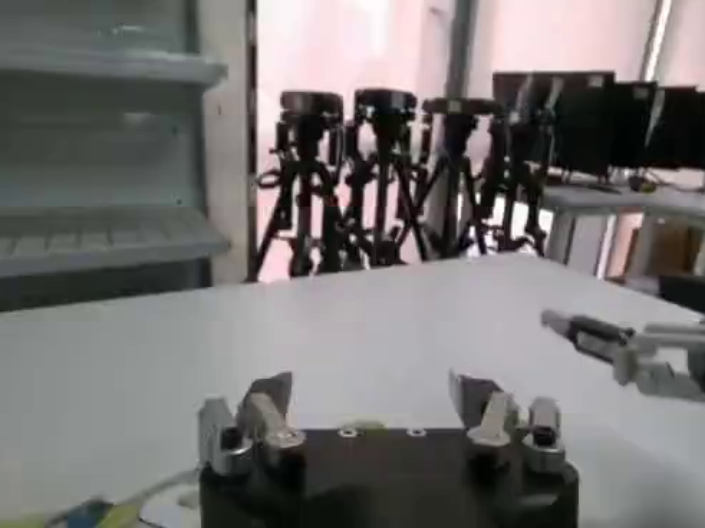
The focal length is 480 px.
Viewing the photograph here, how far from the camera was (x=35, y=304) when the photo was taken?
1179 millimetres

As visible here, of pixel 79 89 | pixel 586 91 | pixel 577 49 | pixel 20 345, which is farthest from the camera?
pixel 577 49

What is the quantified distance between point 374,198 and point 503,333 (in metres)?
0.94

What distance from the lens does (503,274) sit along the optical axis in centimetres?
74.2

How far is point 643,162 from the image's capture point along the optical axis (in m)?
1.99

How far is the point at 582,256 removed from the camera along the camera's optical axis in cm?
296.4

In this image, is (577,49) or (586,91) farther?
(577,49)

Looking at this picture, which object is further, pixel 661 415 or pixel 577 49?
pixel 577 49

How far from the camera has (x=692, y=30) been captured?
2608 millimetres

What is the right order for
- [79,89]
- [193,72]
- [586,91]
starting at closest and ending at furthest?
[193,72] < [79,89] < [586,91]

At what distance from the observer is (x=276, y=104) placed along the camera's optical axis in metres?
1.56

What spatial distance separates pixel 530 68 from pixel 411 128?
956mm

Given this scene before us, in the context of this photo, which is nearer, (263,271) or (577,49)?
(263,271)

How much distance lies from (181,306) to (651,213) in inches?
70.60

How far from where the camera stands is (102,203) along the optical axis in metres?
1.22

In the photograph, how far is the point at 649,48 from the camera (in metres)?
2.48

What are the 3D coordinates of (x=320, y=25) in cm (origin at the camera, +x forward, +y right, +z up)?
(162.1, -10.9, 81.6)

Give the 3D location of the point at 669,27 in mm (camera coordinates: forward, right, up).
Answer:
(2521, 1669, 1243)

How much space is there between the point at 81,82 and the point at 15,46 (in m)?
0.36

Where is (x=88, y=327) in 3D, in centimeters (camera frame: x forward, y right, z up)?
(48.0, -27.2, -6.6)

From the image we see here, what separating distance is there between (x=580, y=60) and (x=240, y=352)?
2421 mm

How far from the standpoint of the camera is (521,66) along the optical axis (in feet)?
6.90

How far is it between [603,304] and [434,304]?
23.7 centimetres
